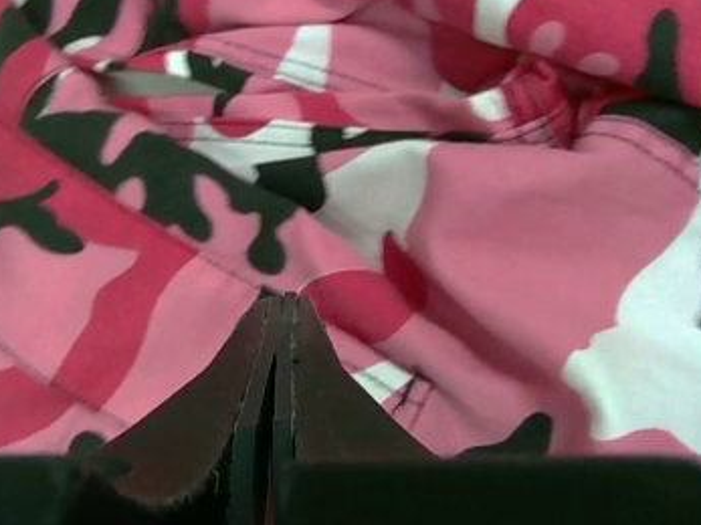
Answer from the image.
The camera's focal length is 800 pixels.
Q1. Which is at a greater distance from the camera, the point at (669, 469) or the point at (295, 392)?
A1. That would be the point at (295, 392).

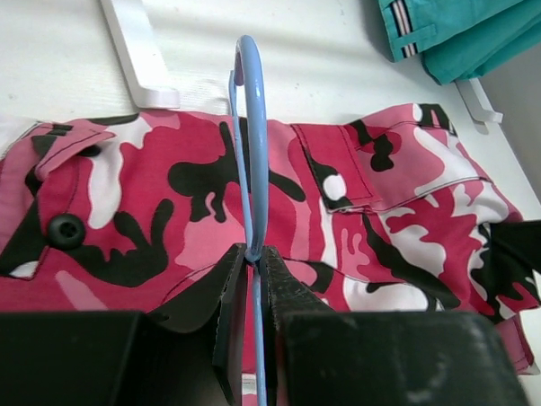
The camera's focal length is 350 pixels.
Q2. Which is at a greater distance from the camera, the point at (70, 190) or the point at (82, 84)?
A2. That would be the point at (82, 84).

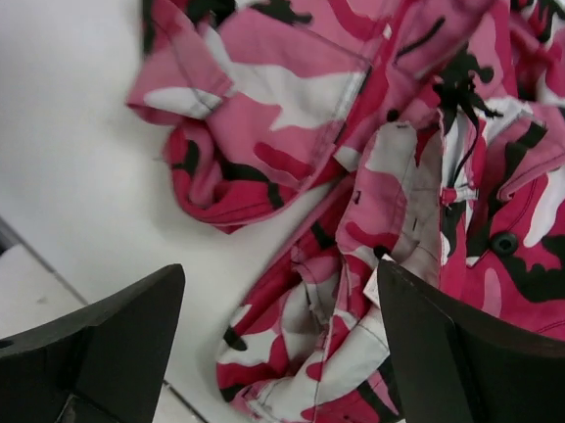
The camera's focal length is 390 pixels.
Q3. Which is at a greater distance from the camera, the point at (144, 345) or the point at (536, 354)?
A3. That would be the point at (144, 345).

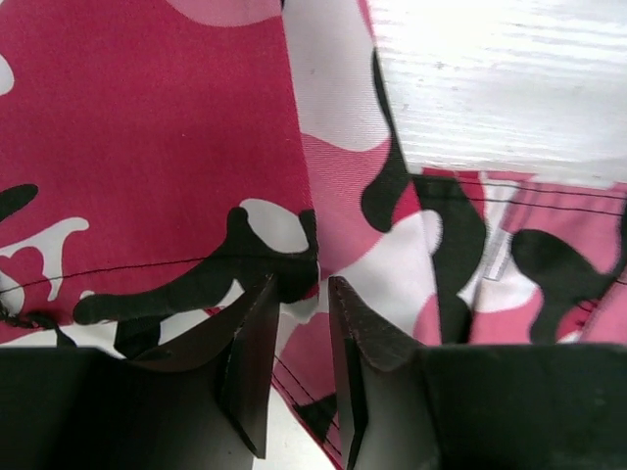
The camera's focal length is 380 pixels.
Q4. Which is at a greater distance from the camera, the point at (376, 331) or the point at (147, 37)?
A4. That would be the point at (147, 37).

